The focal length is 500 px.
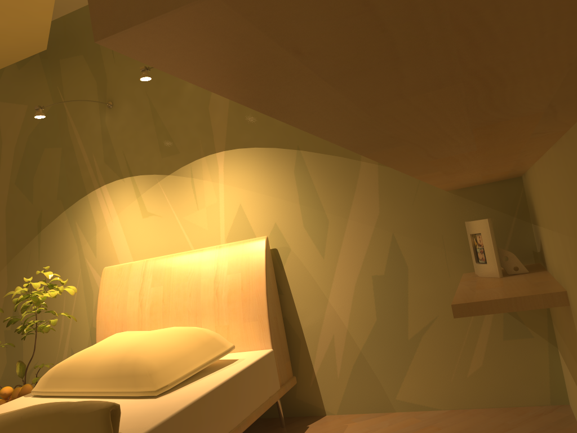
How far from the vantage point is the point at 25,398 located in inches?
84.3

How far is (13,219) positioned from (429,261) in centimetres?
252

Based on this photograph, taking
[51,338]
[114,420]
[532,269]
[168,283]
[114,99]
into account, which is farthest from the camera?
[51,338]

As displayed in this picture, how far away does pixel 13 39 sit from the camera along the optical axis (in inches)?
104

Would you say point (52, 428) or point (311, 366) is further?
point (311, 366)

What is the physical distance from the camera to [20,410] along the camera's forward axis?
4.71 feet

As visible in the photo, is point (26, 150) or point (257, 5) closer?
point (257, 5)

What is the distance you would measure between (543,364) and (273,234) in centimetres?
130

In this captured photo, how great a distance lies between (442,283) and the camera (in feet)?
7.14

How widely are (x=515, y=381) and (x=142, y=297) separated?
5.90 feet

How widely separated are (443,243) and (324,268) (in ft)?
1.83

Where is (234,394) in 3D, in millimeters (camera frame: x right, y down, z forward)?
(-203, 666, 1867)

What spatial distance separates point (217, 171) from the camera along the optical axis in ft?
8.47

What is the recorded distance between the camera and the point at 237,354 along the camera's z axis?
2265 mm

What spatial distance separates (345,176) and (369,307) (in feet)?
2.02

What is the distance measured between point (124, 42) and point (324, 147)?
2160 mm

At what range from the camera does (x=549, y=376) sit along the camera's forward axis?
203cm

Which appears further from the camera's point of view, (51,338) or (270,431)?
(51,338)

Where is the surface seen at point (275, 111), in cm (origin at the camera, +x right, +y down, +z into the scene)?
(-1, -8, 40)

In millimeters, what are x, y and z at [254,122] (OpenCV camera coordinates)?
(-168, -472, 2499)

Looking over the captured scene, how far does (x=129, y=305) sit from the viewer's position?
103 inches

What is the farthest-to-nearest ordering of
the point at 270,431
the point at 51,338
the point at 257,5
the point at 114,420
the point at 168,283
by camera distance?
1. the point at 51,338
2. the point at 168,283
3. the point at 270,431
4. the point at 114,420
5. the point at 257,5

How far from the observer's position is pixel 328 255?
2.37 m
